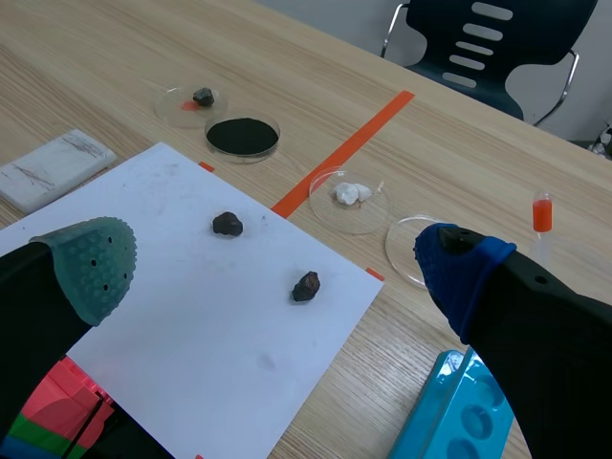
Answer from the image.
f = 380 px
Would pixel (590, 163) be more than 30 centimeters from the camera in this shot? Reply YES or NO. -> YES.
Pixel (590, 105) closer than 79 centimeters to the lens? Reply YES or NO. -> NO.
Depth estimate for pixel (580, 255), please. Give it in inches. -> About 16 inches.
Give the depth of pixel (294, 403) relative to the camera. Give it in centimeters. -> About 28 centimeters.
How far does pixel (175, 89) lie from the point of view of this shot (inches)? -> About 20 inches.
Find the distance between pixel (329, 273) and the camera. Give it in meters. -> About 0.35 meters.
